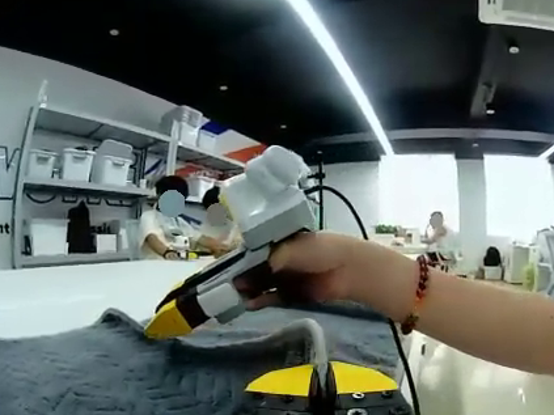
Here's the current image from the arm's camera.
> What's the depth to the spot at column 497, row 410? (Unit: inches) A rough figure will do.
33 in
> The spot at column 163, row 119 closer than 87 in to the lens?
no
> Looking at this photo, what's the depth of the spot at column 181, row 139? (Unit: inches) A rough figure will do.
111 in
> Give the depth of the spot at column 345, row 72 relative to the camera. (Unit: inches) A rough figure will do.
104 in
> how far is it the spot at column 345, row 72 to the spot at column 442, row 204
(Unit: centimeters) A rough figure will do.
358 cm
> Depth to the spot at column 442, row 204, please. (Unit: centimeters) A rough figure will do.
477 cm
